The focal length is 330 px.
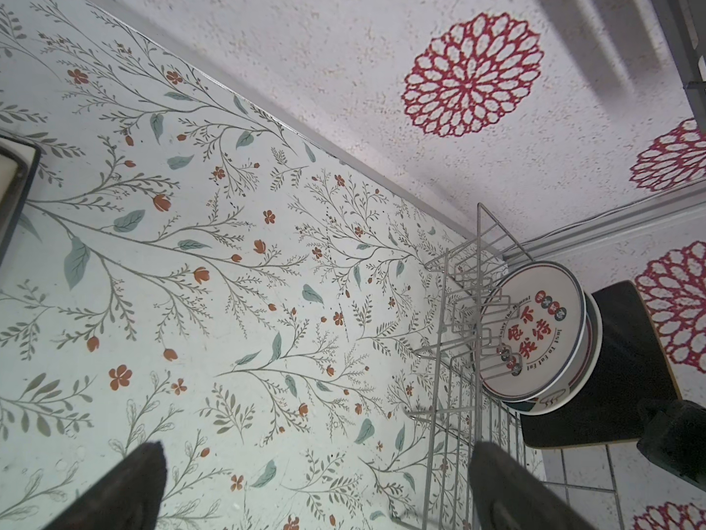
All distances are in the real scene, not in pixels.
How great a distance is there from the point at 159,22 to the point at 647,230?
0.870m

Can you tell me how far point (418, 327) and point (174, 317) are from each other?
1.139 feet

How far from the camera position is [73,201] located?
251 millimetres

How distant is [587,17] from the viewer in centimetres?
40.4

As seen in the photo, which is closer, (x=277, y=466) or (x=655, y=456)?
(x=277, y=466)

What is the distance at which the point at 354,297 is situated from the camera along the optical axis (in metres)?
0.437

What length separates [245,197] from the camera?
1.202 feet

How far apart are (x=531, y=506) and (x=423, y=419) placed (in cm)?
40.7

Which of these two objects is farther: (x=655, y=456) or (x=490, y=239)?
(x=490, y=239)

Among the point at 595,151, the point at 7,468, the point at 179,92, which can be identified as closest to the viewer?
the point at 7,468

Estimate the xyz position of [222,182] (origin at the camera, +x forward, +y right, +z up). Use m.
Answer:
(0.352, -0.146, 0.084)

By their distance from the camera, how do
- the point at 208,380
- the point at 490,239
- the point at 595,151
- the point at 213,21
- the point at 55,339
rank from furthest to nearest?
the point at 490,239, the point at 595,151, the point at 213,21, the point at 208,380, the point at 55,339

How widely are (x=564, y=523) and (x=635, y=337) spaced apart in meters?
0.519

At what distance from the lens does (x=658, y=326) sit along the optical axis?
64.4 cm

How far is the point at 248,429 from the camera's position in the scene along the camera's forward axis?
29.3cm

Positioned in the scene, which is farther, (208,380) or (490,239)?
(490,239)

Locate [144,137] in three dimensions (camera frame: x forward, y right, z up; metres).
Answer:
(0.307, -0.206, 0.118)

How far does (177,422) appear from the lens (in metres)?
0.255

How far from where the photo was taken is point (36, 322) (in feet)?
0.699

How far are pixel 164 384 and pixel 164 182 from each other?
17.8 cm

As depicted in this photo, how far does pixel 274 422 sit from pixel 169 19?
438 mm

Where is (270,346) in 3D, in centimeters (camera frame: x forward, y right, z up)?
(33.3, -8.8, -7.9)

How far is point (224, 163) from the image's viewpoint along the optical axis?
0.362 metres
